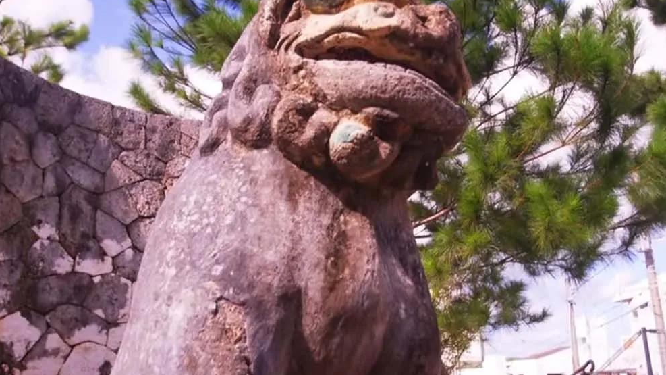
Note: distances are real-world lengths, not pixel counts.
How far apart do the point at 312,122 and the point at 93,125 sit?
12.1ft

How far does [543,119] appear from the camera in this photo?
5027mm

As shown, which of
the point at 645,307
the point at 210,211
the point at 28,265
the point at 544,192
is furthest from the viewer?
the point at 645,307

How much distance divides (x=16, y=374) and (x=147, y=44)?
328 cm

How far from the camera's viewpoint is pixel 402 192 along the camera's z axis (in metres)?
1.29

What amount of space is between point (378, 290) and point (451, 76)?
0.39m

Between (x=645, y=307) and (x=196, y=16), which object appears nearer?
(x=196, y=16)

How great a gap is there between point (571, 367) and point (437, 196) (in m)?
20.2

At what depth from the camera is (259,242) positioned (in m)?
1.08

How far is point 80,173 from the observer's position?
14.5 feet

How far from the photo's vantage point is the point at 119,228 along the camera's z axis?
14.9ft

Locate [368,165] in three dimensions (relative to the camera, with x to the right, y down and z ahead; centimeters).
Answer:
(5, -3, 114)

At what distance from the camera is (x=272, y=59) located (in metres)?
1.23

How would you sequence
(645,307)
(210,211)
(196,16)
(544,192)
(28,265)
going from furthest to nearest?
(645,307)
(196,16)
(544,192)
(28,265)
(210,211)

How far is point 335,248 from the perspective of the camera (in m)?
1.14

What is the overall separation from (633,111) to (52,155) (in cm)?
528

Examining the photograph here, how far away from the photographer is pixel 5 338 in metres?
3.85

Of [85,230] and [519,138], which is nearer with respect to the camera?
[85,230]

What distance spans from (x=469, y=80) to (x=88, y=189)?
352cm

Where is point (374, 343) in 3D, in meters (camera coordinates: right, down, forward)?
(0.06, 0.24, 1.15)

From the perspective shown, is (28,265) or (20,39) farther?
(20,39)

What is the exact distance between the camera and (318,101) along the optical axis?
1170 mm

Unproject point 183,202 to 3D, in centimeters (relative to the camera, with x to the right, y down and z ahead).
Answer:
(-24, 2, 117)
